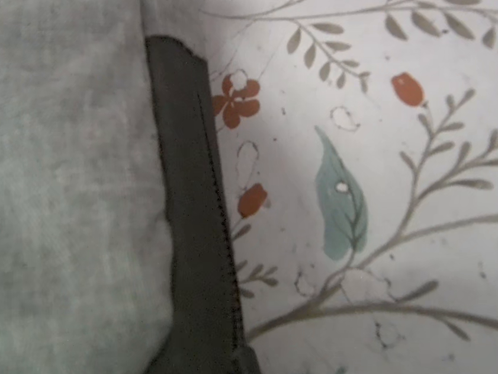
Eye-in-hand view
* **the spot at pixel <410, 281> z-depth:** 10 centimeters
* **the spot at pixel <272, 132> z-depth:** 11 centimeters
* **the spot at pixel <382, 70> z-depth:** 11 centimeters
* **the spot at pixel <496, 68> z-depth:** 10 centimeters
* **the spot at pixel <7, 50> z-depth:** 8 centimeters
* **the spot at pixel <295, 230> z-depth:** 11 centimeters
